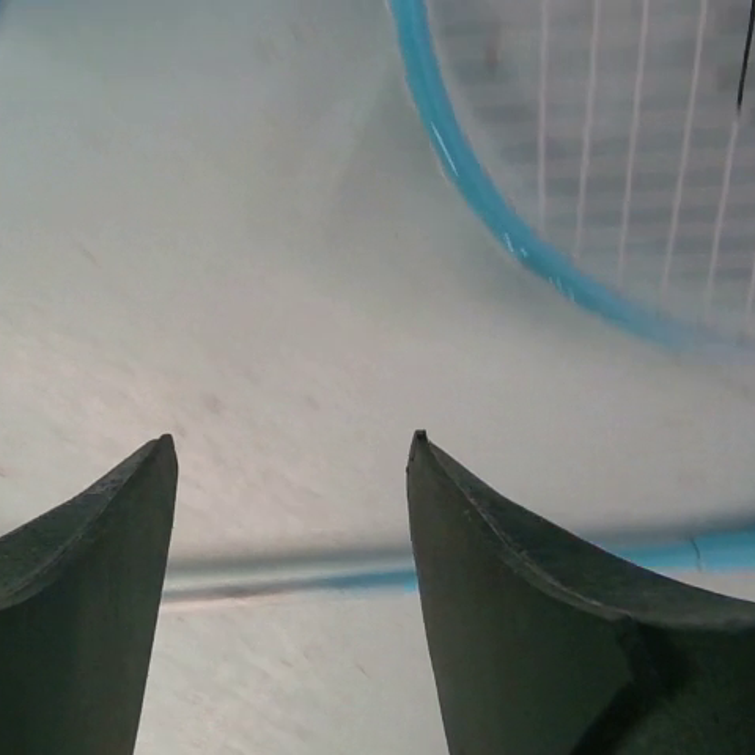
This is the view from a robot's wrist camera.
left or right from the fingertips to the racket at pixel (696, 148): right
fingertip advance needed to reach the racket at pixel (696, 148) (metres): 0.05
